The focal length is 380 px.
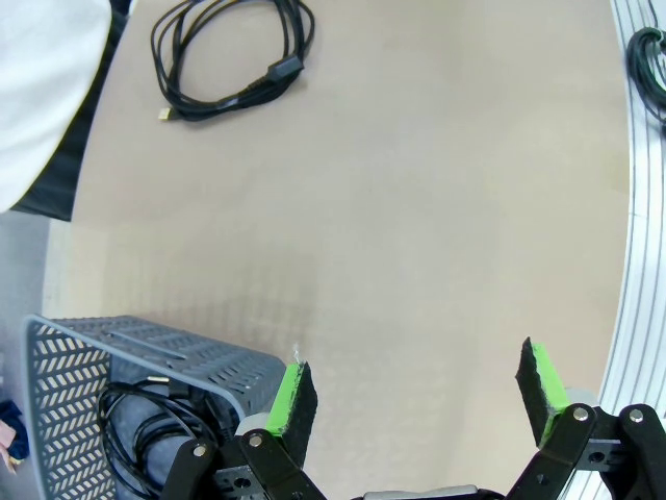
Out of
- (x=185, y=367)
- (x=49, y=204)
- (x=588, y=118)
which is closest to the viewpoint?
(x=185, y=367)

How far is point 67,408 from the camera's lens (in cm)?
28.7

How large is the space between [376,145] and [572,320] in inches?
9.38

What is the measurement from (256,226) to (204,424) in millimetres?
190

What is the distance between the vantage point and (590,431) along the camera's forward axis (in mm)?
73

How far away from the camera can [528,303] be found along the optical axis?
29.7 centimetres

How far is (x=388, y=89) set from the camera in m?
0.32

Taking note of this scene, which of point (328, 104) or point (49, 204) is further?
point (49, 204)

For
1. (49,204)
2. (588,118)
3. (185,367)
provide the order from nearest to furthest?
(185,367)
(588,118)
(49,204)

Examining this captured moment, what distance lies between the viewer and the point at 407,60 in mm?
321

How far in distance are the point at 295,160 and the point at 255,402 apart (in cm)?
20.9

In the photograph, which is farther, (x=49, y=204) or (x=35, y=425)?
(x=49, y=204)

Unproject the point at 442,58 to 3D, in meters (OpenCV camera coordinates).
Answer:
(0.103, -0.187, 0.315)

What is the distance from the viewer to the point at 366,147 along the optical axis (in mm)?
324

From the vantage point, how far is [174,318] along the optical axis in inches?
13.73

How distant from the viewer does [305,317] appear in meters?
0.33

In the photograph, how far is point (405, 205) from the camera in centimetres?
31.7

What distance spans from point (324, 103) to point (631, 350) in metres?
0.38

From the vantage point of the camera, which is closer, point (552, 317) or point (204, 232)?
point (552, 317)

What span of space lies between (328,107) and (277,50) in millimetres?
89

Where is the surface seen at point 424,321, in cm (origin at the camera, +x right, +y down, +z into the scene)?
(7.6, 5.5, 31.1)

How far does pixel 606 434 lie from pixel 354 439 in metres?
0.27

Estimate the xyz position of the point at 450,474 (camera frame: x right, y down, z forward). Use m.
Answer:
(0.108, 0.204, 0.300)
